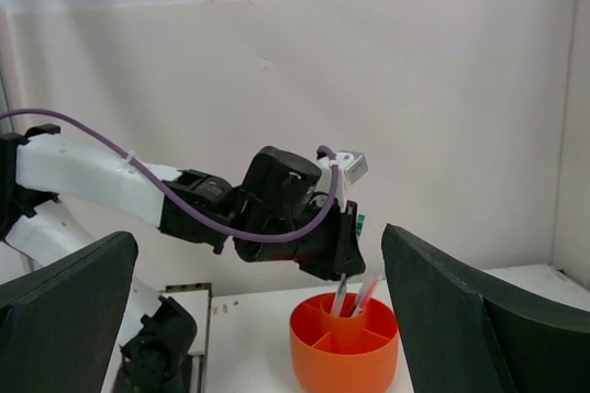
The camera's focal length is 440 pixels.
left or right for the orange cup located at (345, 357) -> Looks like right.
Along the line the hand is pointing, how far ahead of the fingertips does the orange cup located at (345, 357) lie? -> Roughly 9.1 centimeters.
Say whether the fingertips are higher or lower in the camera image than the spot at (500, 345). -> The fingertips are higher in the camera image.
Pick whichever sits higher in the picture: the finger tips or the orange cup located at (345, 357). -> In the picture, the finger tips appear higher than the orange cup located at (345, 357).
